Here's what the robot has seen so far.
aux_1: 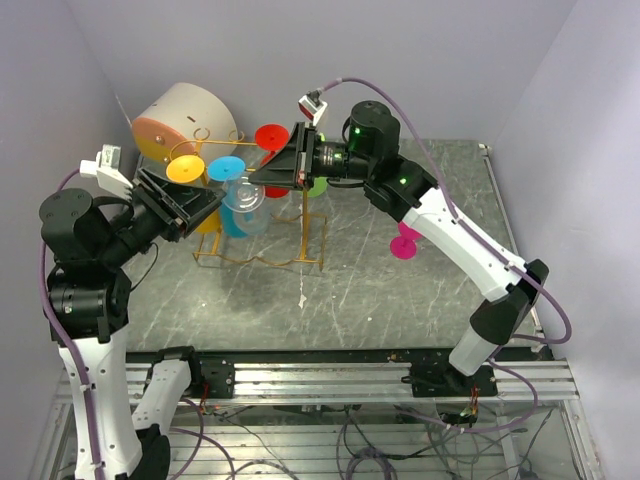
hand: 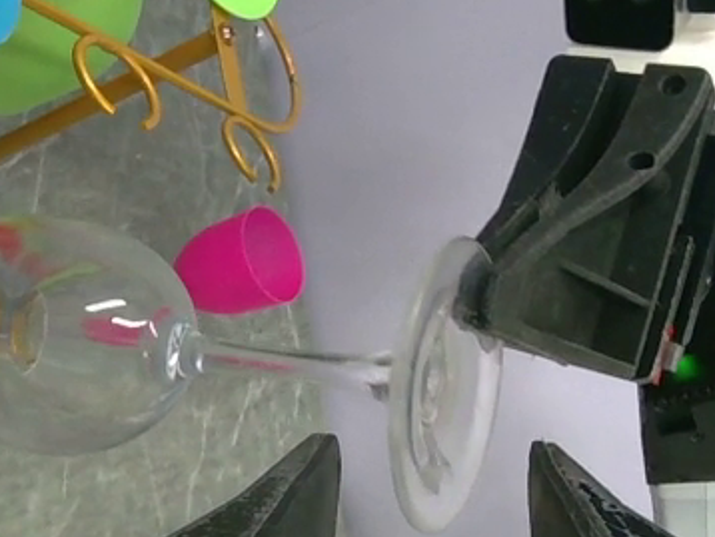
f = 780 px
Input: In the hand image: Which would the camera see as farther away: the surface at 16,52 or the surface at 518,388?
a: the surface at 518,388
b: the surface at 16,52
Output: a
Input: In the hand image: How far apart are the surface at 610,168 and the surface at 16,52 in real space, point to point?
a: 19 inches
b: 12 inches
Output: b
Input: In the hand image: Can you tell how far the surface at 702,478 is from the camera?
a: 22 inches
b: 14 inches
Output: b
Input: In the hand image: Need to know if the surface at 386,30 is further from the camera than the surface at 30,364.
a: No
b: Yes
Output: b
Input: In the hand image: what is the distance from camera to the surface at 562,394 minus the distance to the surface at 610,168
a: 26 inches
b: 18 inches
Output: a
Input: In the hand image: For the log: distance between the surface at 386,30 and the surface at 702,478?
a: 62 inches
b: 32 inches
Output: b
